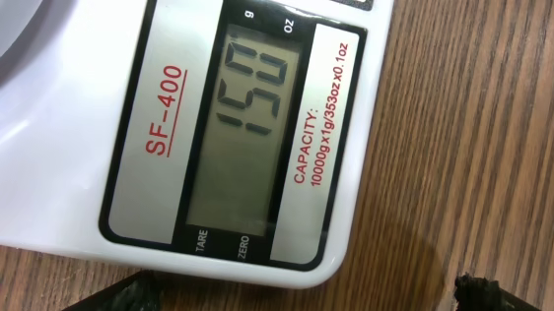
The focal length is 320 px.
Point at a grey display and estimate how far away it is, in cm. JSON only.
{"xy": [243, 133], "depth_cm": 8.2}
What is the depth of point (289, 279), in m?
0.085
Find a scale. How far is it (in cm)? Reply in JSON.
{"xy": [187, 104], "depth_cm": 7.9}
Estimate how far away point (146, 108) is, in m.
0.077
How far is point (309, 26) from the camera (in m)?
0.085
